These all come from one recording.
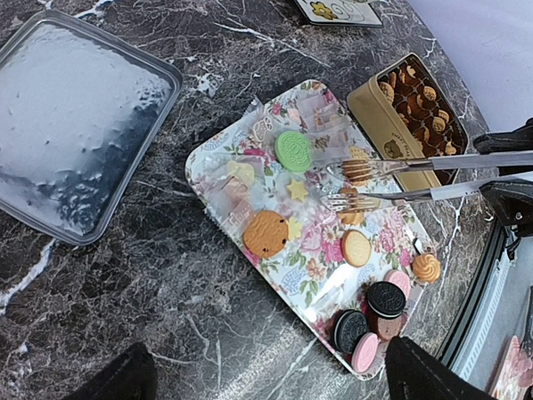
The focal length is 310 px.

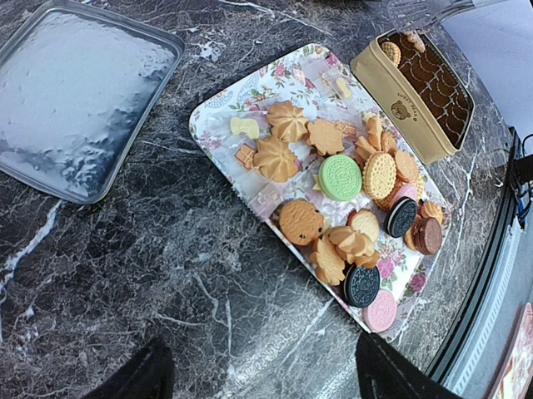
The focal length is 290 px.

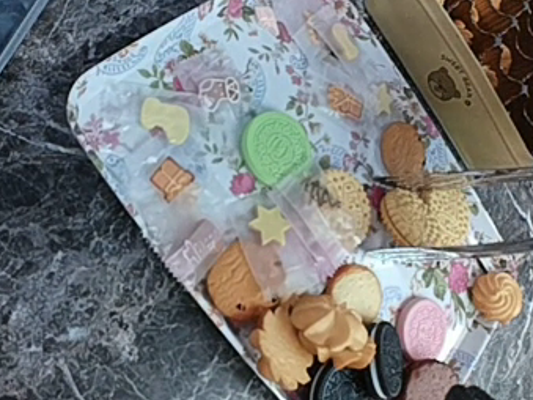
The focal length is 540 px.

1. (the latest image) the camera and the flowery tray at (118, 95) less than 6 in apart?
No
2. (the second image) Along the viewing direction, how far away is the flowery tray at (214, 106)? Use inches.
9.6 in
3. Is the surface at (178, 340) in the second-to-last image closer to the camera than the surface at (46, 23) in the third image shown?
Yes
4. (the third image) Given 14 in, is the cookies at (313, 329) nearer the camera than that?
Yes
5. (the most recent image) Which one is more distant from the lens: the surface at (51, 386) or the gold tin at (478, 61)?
The gold tin at (478, 61)
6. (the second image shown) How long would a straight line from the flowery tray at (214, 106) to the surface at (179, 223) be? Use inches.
4.2 in
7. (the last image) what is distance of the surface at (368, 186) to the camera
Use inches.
13.4 in
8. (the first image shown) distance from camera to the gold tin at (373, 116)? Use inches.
14.3 in
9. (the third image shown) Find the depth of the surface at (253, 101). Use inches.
12.1 in
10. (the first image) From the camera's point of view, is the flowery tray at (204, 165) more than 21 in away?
No
